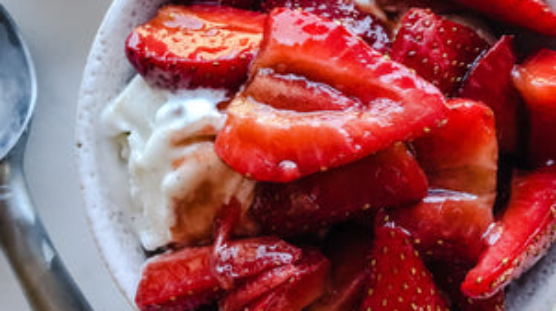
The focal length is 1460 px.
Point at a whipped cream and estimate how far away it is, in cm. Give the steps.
Pixel: (173, 161)
Endpoints: (139, 76), (196, 241)
Apparent size = √((196 - 139)² + (241 - 76)²) = 175 px
Physical size ≈ 3.8 cm
Depth = focal length × physical size / apparent size = 1460 × 3.8 / 175 = 31.7 cm
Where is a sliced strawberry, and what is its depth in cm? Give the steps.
Pixel: (315, 129)
Endpoints: (221, 127), (431, 85)
Apparent size = √((431 - 221)² + (127 - 85)²) = 214 px
Physical size ≈ 4.4 cm
Depth = focal length × physical size / apparent size = 1460 × 4.4 / 214 = 30.0 cm
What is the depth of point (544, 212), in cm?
30.3
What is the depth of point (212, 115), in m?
0.311
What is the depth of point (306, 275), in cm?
30.3
